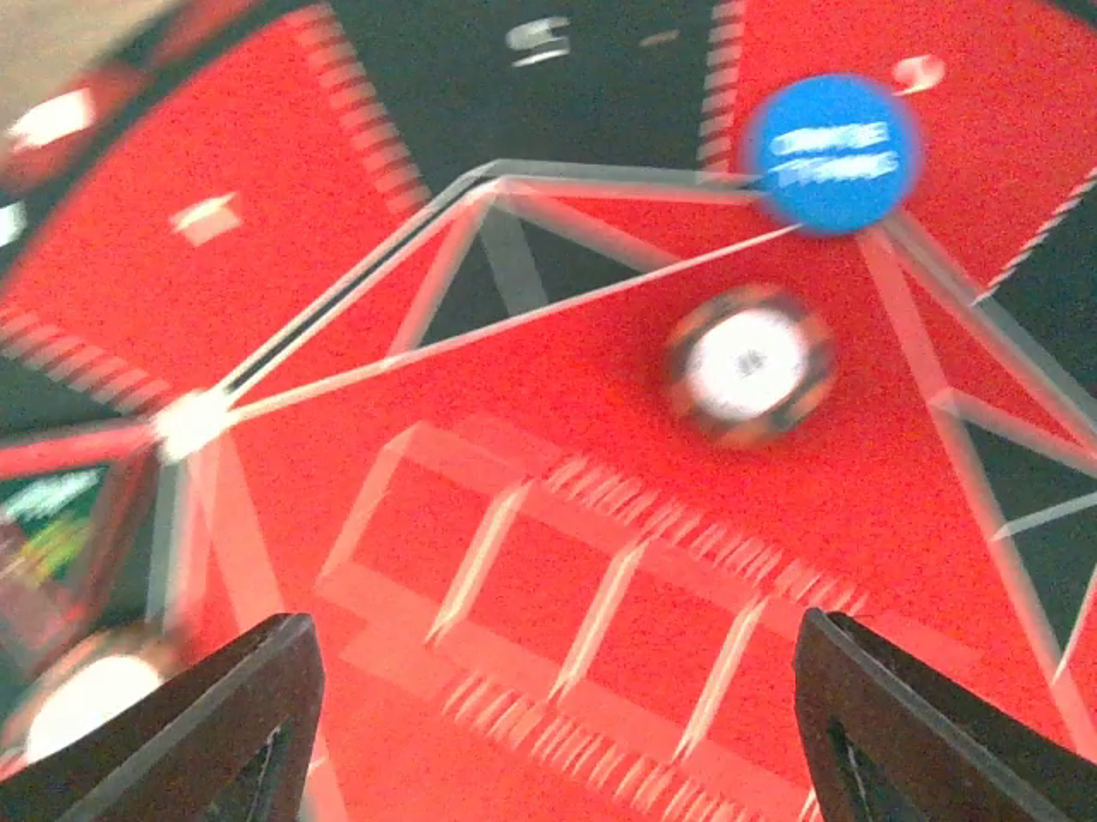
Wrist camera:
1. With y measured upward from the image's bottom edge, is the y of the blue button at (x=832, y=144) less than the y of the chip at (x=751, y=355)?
No.
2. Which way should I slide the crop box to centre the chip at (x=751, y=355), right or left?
Right.
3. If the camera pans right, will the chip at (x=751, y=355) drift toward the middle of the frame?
Yes.
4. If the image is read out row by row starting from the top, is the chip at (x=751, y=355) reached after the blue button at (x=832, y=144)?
Yes.
